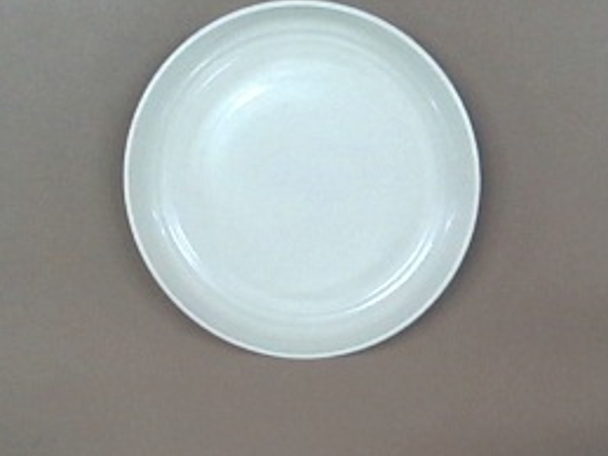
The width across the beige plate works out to 19.9 centimetres.
